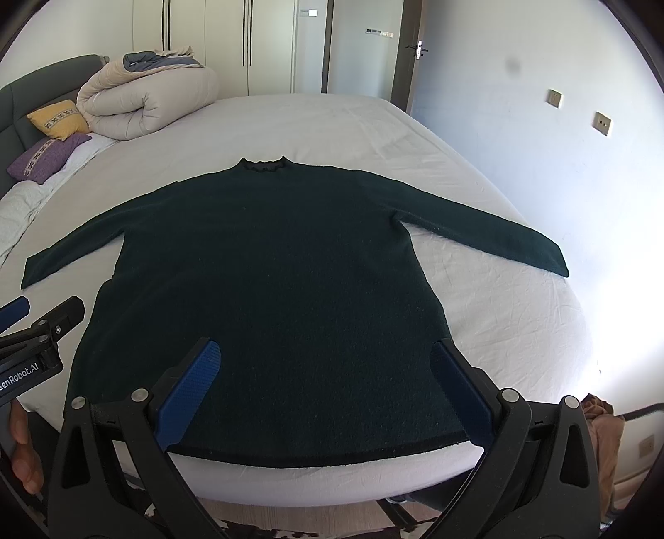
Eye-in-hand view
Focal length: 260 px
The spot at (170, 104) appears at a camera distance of 41 in.
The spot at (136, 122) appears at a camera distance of 38 in.
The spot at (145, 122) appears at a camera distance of 39 in.
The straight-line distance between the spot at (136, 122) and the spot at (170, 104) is 9 in.
